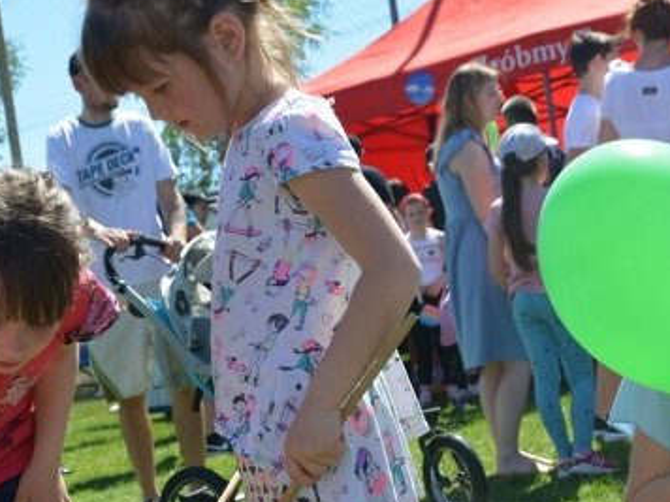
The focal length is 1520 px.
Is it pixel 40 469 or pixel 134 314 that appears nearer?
pixel 40 469

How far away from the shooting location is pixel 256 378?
2.60 m

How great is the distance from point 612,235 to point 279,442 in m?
0.69

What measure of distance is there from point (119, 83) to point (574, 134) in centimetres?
497

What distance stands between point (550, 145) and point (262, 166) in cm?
460

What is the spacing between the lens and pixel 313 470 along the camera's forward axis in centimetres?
243

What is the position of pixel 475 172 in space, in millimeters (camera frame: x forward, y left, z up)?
(6614, -597, 337)

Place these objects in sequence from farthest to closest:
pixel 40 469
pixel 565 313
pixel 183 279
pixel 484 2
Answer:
pixel 484 2, pixel 183 279, pixel 40 469, pixel 565 313

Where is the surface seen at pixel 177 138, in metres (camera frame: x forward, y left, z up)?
(28.38, 2.93, 2.11)

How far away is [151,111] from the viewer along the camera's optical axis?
2.69 meters

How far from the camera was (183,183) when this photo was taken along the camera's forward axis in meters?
25.6

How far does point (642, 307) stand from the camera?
7.30 ft

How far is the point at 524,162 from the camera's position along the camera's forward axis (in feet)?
21.0

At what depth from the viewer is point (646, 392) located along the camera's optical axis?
8.25ft

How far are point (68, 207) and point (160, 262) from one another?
3926 mm

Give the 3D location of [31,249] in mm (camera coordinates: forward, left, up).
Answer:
(2613, 526, 4)

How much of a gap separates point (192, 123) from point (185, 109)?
30mm

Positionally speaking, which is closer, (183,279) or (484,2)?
(183,279)

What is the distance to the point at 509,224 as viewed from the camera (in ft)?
21.2

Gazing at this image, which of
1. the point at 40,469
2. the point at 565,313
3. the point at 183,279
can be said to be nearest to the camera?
the point at 565,313

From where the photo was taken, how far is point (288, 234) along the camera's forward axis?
2603mm

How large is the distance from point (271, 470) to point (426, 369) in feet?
26.9
